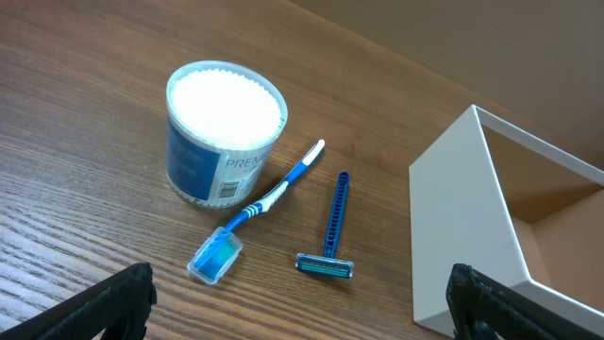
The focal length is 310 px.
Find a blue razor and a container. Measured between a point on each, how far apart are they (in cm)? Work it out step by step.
Blue razor: at (324, 264), depth ~ 23.7 cm
Container: at (214, 165), depth ~ 19.9 cm
Difference across the image ~ 10.6 cm
Depth difference = 23.7 - 19.9 = 3.8 cm
Distance = sqrt(difference across the image**2 + depth difference**2) = sqrt(10.6**2 + 3.8**2) = 11.3 cm
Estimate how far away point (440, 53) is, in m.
0.568
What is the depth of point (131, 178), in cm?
23.3
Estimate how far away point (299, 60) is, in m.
0.430
